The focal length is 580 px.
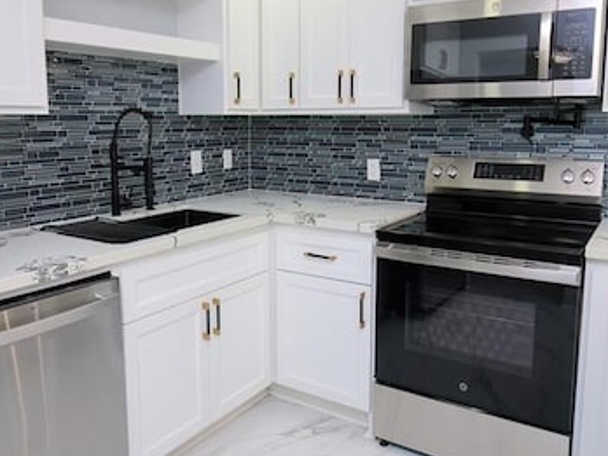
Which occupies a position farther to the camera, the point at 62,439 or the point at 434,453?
the point at 434,453

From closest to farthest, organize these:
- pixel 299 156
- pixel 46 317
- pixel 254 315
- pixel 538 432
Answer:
pixel 46 317 < pixel 538 432 < pixel 254 315 < pixel 299 156

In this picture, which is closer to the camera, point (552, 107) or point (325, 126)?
point (552, 107)

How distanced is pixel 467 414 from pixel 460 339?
0.92ft

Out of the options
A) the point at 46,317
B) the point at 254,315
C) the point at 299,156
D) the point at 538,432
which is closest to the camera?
the point at 46,317

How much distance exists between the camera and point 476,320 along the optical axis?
2133 mm

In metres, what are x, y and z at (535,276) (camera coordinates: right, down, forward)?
(0.77, 0.16, 1.97)

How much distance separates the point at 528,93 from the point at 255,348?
5.05 feet

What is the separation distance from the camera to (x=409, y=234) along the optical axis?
2215mm

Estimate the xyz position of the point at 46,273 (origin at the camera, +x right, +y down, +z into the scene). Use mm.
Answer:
(-741, 129, 1667)

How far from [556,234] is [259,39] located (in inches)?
63.5

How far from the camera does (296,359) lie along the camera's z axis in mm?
2673

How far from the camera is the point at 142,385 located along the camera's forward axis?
6.73ft

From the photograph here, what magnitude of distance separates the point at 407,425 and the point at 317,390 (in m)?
0.46

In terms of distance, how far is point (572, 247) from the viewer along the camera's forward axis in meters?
1.97

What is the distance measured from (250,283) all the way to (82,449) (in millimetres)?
939

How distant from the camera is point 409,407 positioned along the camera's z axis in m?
2.34

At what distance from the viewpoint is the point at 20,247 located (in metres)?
1.91

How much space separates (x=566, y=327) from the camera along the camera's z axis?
6.43 ft

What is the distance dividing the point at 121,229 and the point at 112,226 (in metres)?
0.05

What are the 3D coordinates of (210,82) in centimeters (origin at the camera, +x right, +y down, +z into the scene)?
(-44, -68, 271)

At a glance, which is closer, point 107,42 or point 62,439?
point 62,439

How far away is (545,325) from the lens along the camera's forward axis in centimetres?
199
